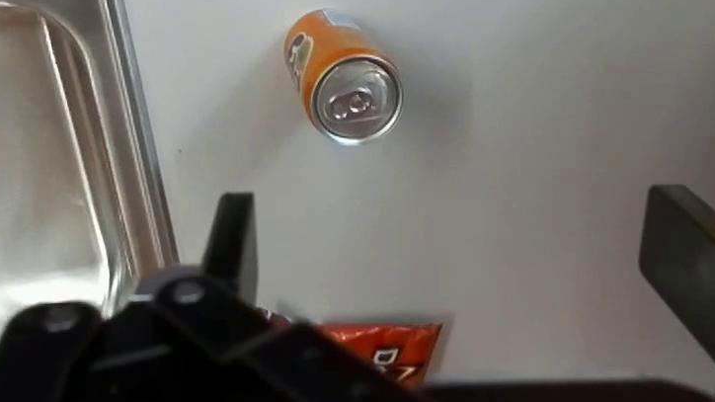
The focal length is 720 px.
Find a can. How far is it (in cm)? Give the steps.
Location: (344, 73)
Edge pixels: (299, 93), (386, 56)
Span in pixels = √((386 - 299)² + (93 - 56)²) = 95 px
Real span ≈ 5.3 cm
Distance = focal length × real span / span in pixels = 720 × 5.3 / 95 = 40.2 cm
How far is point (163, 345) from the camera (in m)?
0.11
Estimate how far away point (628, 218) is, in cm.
58.8
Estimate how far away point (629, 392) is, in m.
0.09
